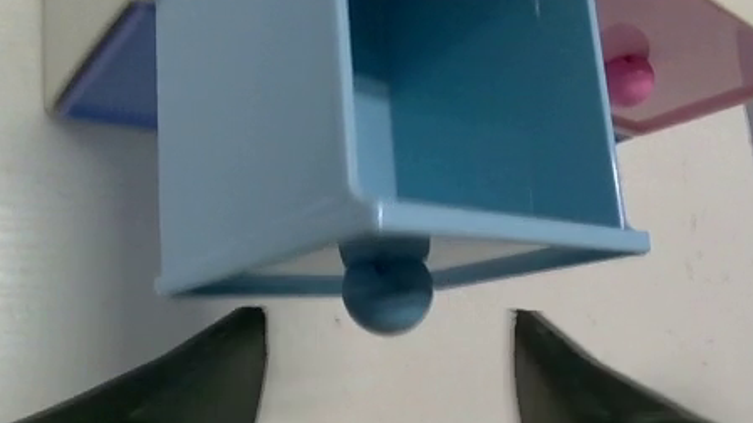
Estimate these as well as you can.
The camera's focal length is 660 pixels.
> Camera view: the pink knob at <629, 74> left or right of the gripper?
right
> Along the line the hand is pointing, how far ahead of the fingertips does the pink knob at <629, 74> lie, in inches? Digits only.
4.0
